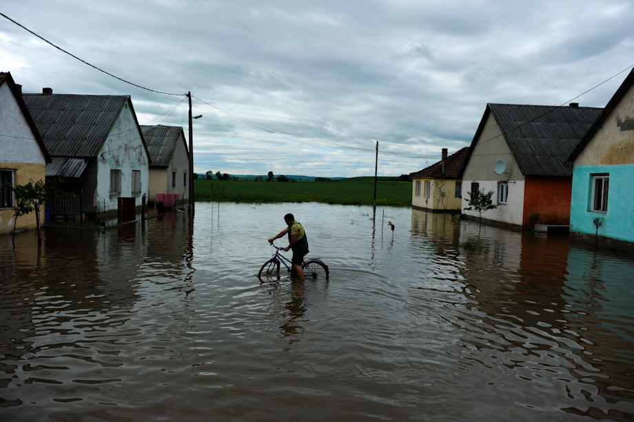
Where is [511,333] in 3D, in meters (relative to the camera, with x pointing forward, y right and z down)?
(7.13, 3.10, 1.95)

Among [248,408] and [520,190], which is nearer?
[248,408]

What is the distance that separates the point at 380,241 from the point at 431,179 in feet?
69.0

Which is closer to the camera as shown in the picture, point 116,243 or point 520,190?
point 116,243

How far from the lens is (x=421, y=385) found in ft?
17.2

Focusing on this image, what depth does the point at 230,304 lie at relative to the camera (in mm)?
8320

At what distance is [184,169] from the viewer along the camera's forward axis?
41.2m

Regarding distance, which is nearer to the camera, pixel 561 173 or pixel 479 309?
pixel 479 309

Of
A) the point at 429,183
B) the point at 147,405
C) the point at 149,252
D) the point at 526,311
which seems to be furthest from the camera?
the point at 429,183

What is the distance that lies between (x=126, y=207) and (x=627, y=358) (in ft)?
70.0

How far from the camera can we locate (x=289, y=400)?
15.9ft

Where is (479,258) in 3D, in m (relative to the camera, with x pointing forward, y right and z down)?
(14.25, 5.18, 1.52)

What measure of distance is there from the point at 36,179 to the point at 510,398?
64.3 feet

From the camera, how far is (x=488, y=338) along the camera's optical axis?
688cm

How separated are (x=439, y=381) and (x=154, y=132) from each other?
3638 cm

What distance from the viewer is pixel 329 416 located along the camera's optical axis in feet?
14.9

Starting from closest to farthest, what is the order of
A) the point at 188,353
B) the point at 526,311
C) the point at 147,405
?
the point at 147,405 < the point at 188,353 < the point at 526,311

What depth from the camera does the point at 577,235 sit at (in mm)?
19375

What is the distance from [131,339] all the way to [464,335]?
16.4 feet

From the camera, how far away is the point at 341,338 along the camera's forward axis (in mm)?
6684

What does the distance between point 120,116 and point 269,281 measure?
1898cm

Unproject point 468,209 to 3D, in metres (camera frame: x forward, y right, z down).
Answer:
(28.94, 9.76, -0.11)

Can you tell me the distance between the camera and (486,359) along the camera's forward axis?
19.9 ft
